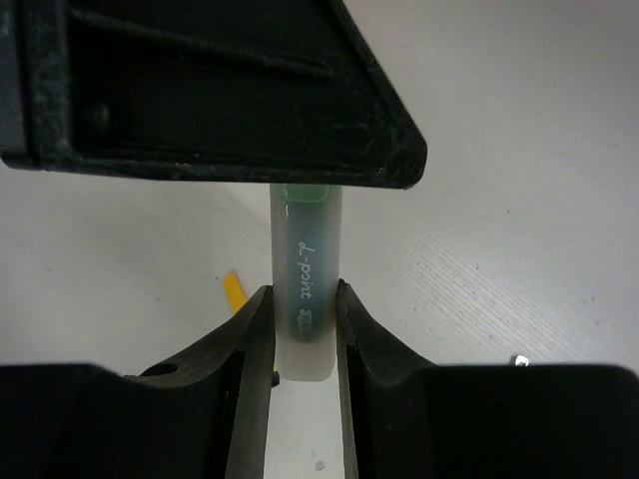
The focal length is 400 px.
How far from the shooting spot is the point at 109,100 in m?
0.069

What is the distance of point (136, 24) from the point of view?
68 millimetres

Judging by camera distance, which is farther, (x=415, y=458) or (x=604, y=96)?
(x=604, y=96)

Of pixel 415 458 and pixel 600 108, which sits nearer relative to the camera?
pixel 415 458

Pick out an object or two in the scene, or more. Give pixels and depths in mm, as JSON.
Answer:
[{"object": "pale green pen", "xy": [306, 249], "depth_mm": 132}]

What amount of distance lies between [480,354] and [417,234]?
0.112m

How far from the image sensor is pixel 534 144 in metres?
0.352

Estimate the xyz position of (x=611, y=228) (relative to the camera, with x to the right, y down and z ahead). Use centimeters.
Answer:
(24.7, -1.2, 33.2)

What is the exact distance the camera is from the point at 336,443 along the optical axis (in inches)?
12.38

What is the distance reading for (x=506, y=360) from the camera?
12.50 inches

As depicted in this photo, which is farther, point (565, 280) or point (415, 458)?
point (565, 280)

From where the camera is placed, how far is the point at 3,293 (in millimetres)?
361

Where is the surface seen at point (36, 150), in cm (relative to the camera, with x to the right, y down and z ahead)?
(-4.5, -1.5, 6.2)

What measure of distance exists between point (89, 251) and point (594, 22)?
52.3 cm

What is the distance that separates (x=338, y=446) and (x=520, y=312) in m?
0.184

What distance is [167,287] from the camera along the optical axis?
35.1 cm

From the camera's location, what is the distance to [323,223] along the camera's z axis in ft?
0.427

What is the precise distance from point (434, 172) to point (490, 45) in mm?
141
